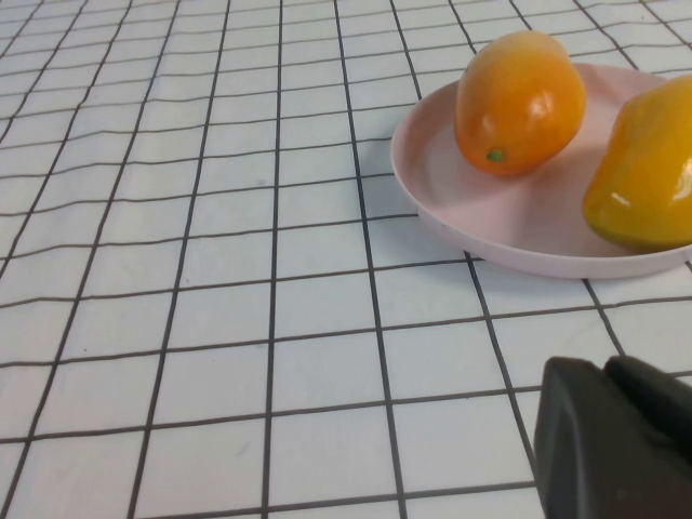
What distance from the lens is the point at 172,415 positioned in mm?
271

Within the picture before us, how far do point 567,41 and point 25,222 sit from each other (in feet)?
1.27

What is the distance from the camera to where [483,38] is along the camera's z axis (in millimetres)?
499

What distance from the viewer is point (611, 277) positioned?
0.948 feet

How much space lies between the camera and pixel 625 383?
9.9cm

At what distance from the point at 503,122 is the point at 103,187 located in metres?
0.24

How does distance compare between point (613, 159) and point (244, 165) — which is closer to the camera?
point (613, 159)

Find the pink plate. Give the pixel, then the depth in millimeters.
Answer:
(476, 211), 343 millimeters

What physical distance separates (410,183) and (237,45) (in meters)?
0.27

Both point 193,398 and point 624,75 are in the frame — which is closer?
point 193,398

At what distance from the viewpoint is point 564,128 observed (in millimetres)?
325

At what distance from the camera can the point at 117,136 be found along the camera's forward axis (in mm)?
449

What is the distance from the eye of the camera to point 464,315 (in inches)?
11.54

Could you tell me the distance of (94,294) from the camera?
1.087ft

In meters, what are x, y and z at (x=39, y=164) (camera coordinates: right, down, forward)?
(-0.199, -0.068, 0.434)

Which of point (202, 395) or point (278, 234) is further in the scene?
point (278, 234)

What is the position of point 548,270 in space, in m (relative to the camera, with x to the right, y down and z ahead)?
(0.092, 0.001, 0.290)

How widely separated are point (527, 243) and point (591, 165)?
0.07 metres
